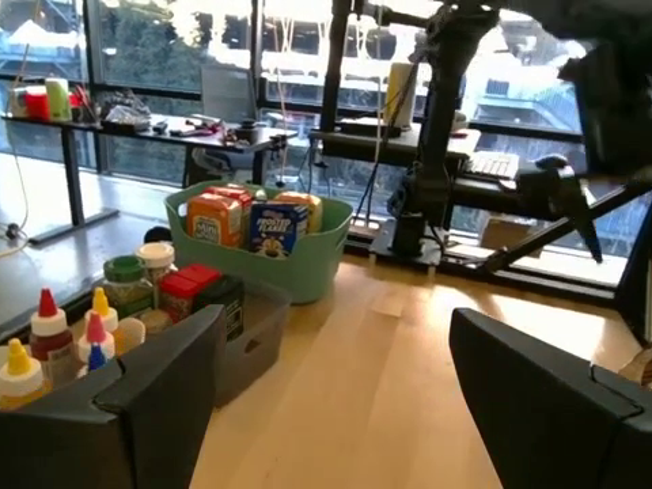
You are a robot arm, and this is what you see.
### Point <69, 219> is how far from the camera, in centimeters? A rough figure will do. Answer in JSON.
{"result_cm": 301}

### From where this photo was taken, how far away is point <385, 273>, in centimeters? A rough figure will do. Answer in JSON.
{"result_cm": 78}

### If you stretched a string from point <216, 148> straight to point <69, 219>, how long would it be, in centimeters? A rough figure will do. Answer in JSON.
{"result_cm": 159}

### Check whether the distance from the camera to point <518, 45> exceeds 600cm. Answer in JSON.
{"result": false}

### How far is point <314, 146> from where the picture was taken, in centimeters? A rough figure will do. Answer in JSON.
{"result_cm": 137}

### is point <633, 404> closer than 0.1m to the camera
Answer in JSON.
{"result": true}

